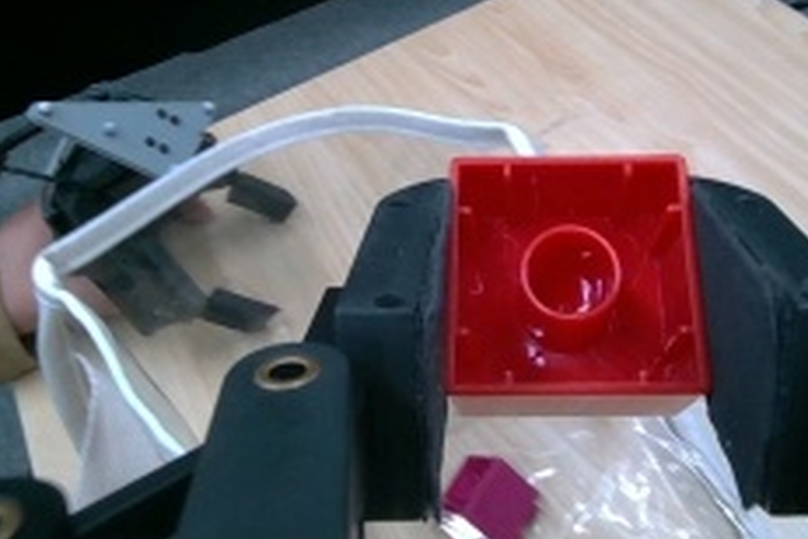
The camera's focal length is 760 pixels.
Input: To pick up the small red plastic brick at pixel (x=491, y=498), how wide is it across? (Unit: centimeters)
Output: Roughly 3.8 centimeters.
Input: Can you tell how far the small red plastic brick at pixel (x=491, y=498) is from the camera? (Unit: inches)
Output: Roughly 13.5 inches.
